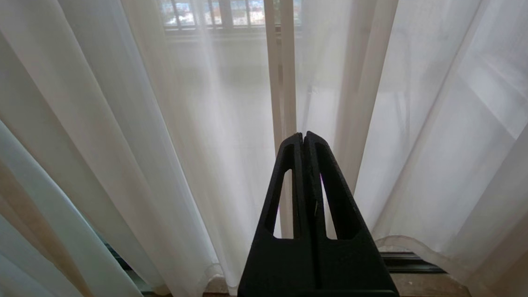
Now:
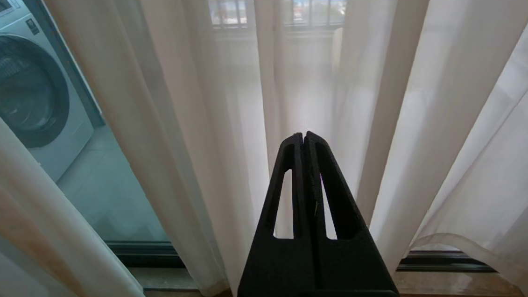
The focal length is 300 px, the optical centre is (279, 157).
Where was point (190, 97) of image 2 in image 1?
[77, 101]
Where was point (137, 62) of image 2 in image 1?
[16, 66]
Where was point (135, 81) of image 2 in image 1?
[19, 85]
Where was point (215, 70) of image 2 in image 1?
[99, 74]
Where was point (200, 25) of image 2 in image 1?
[74, 30]
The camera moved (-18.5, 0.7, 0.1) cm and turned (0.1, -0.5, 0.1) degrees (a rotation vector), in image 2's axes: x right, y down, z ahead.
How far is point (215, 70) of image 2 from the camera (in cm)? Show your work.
Match in image 1: (99, 74)
Lens distortion: small
Corrected for the turn = (99, 74) rotated by (-0.1, 0.5, -0.1) degrees = (102, 75)
Shift in x = 102 − 215 = -113 px
Pixels from centre = 102 − 279 = -177 px
Depth = (focal length × move right − pixels from centre × move ahead) / shift = (300 × (-18.5) − (-177) × 0.1) / (-113) = (-5550 − (-17.7)) / (-113) = -5532.3 / (-113) = 49.0 cm
